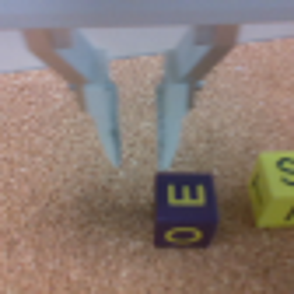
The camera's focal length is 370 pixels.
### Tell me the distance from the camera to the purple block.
The z-distance from the camera to the purple block is 0.209m.

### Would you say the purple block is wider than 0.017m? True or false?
true

